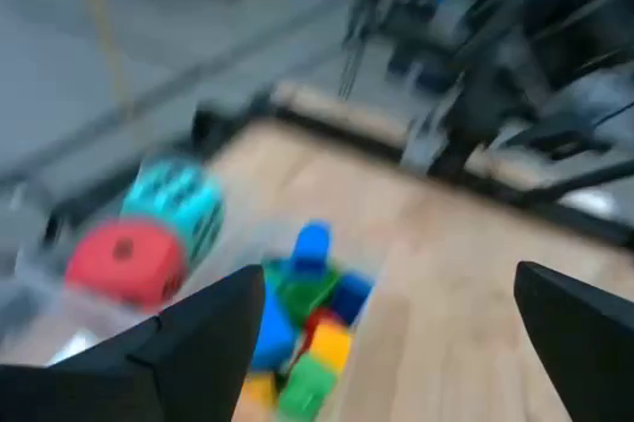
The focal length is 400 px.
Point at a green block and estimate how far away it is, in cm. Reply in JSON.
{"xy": [312, 383], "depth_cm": 26.5}
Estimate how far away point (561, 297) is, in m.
0.086
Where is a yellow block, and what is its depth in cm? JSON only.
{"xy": [330, 347], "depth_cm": 29.7}
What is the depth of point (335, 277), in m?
0.360
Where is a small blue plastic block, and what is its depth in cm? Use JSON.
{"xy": [354, 287], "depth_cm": 35.8}
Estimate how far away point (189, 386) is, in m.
0.068
